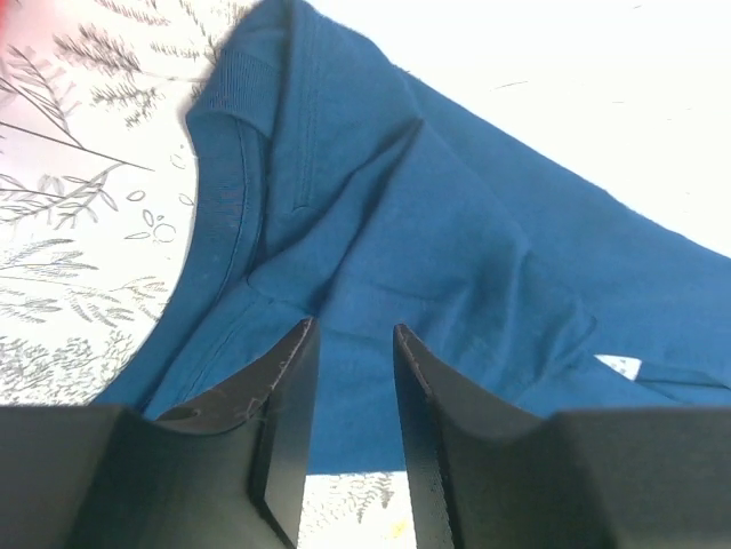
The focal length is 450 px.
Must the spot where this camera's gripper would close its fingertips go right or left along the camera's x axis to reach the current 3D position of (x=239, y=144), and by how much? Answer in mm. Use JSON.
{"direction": "left", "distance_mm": 44}

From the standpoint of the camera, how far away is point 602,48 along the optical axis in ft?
0.77

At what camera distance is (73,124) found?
15.6 centimetres

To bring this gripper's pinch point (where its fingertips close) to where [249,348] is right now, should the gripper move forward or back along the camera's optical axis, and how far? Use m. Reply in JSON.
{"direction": "forward", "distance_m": 0.059}

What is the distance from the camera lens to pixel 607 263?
0.28 metres

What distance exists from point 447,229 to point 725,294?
0.28 meters

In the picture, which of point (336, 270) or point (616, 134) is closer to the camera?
point (336, 270)

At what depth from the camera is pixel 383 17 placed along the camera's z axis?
0.604ft

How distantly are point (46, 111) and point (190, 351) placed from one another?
0.346 feet

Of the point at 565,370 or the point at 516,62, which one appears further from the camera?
the point at 565,370

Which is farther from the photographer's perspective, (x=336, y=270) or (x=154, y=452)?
(x=336, y=270)

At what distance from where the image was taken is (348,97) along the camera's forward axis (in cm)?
18.0

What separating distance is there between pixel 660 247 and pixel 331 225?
9.42 inches

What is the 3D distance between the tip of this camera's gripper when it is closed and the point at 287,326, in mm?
70

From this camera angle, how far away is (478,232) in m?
0.22

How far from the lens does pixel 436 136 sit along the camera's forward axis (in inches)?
7.79

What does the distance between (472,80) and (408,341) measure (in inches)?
5.81

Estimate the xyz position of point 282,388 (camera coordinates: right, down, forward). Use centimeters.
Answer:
(-1.5, 2.2, 8.9)

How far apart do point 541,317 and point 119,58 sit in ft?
0.79

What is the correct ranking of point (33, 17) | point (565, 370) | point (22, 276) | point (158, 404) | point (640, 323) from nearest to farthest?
point (33, 17) → point (22, 276) → point (158, 404) → point (565, 370) → point (640, 323)

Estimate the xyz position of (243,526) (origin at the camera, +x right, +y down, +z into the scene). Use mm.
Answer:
(-16, 35, 63)

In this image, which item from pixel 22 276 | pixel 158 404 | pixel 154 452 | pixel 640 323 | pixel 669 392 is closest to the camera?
pixel 154 452

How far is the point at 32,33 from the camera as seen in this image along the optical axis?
0.14 m

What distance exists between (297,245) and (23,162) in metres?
0.10

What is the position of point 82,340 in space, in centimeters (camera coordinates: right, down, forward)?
(-11.3, 2.5, 18.3)

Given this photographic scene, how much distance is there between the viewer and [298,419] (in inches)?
3.90

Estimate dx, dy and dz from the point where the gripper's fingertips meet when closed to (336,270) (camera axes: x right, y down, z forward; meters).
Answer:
(-0.008, -0.022, 0.053)
